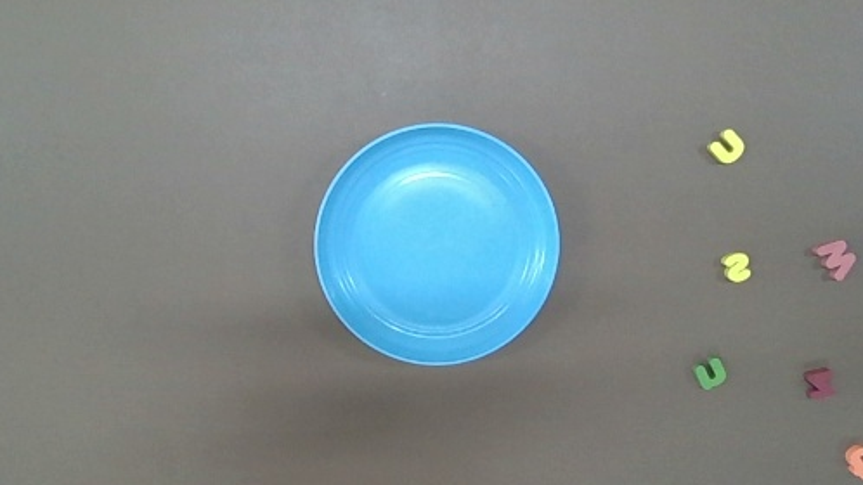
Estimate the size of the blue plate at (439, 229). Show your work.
Physical span ~ 19.7 cm
Edges: (316, 244), (558, 244)
Span in the image = 558 - 316 = 242 px
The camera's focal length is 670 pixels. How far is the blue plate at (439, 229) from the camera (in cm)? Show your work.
Distance from the camera = focal length * physical span / span in the image = 670 * 19.7 / 242 = 54.5 cm
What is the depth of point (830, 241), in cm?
57.2
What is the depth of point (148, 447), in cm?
59.5
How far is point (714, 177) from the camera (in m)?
0.56
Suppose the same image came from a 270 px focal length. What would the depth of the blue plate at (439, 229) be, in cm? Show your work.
Distance from the camera = focal length * physical span / span in the image = 270 * 19.7 / 242 = 22.0 cm
